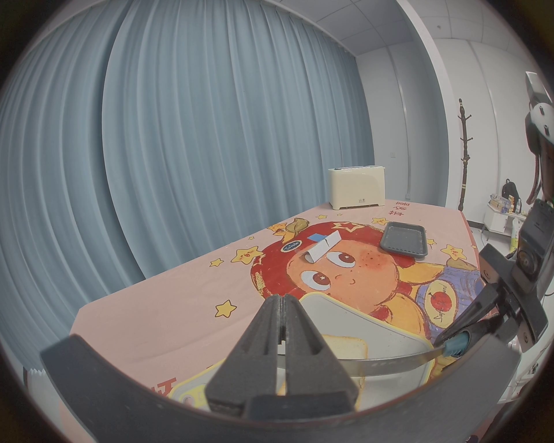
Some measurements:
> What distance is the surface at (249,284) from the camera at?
approx. 271 mm
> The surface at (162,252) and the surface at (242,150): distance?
approx. 780 mm
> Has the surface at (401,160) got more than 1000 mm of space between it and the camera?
yep
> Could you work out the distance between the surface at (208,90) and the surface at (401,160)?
approx. 2657 mm
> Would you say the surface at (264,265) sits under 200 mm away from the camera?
nope
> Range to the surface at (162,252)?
approx. 704 mm
